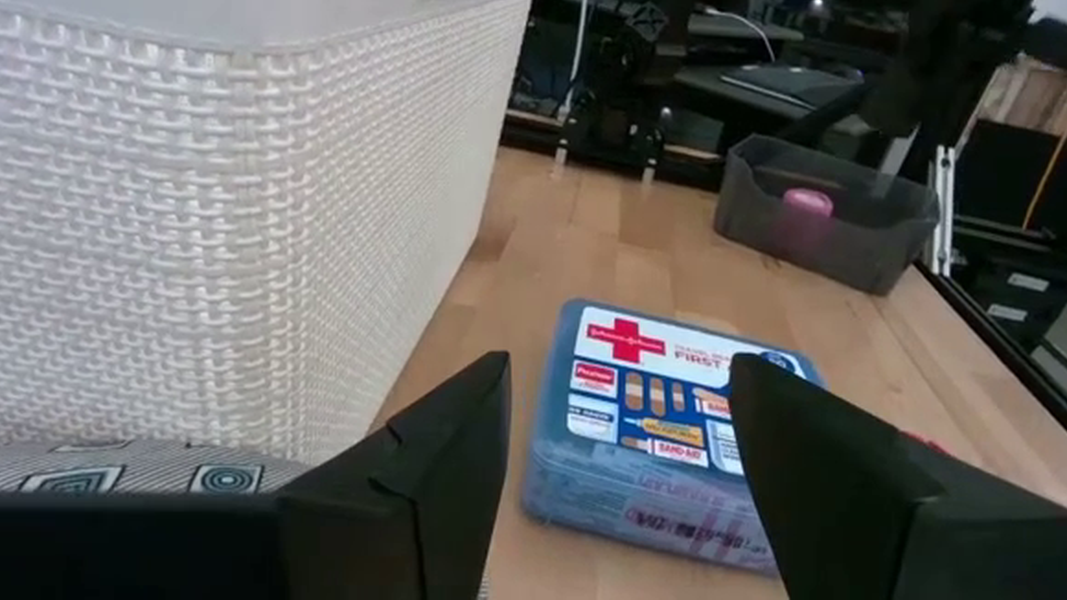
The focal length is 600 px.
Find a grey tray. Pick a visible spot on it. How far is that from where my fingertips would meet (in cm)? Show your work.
Where the fingertips would meet: pixel (616, 379), depth: about 11.0 cm
Grey tray: pixel (832, 234), depth: about 61.1 cm
Ahead = object depth - fingertip depth = 61.1 - 11.0 = 50.1 cm
Right of the fingertips: about 26.9 cm
Down from the fingertips: about -6.1 cm
Distance = sqrt(ahead^2 + right^2 + down^2) = sqrt(50.1^2 + 26.9^2 + (-6.1)^2) = 57.2 cm
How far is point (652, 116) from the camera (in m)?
0.754
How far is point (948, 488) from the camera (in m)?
0.060
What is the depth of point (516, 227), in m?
0.583
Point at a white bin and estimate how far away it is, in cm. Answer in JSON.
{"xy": [208, 179], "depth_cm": 13.1}
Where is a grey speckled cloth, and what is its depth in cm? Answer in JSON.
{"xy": [96, 477], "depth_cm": 14.8}
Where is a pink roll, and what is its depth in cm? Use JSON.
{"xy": [808, 205], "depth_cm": 62.5}
